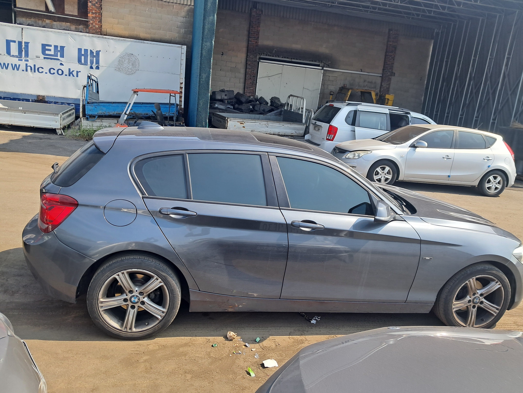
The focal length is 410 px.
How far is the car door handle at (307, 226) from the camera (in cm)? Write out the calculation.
Endpoints: (290, 223), (323, 228)
Real size: about 23.5 cm
Apparent size = sqrt((323 - 290)^2 + (228 - 223)^2) = 33 px
Distance from the camera = focal length * real size / apparent size = 410 * 23.5 / 33 = 292.0 cm
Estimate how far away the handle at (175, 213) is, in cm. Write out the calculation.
Endpoints: (158, 210), (196, 215)
Real size: about 25.4 cm
Apparent size = sqrt((196 - 158)^2 + (215 - 210)^2) = 38 px
Distance from the camera = focal length * real size / apparent size = 410 * 25.4 / 38 = 274.1 cm
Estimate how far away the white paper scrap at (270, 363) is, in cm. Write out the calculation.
Endpoints: (263, 363), (277, 362)
Real size: about 9.4 cm
Apparent size = sqrt((277 - 263)^2 + (363 - 362)^2) = 14 px
Distance from the camera = focal length * real size / apparent size = 410 * 9.4 / 14 = 275.3 cm
